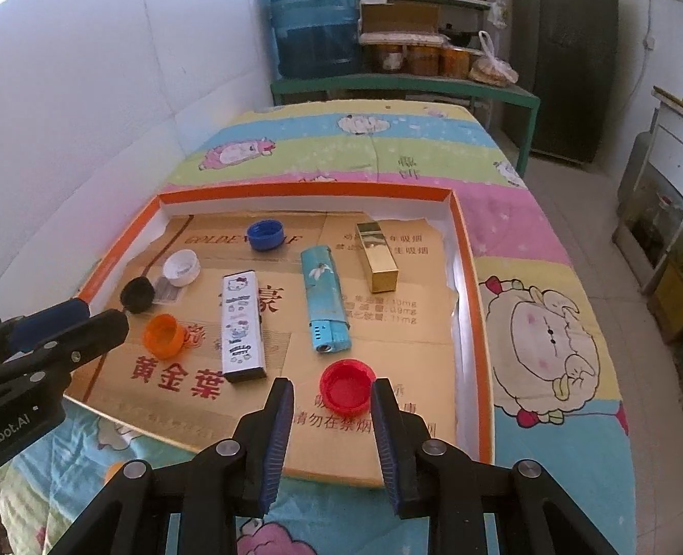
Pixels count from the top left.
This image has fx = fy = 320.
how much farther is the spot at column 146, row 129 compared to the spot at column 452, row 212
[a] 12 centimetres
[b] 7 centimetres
[a]
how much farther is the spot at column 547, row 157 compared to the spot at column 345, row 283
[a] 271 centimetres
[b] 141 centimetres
[b]
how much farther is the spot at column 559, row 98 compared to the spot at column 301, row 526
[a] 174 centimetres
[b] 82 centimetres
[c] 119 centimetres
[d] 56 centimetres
[c]
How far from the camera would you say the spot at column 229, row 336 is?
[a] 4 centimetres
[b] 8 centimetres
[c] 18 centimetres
[c]
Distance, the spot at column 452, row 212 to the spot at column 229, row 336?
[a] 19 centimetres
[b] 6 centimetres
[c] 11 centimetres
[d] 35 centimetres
[a]
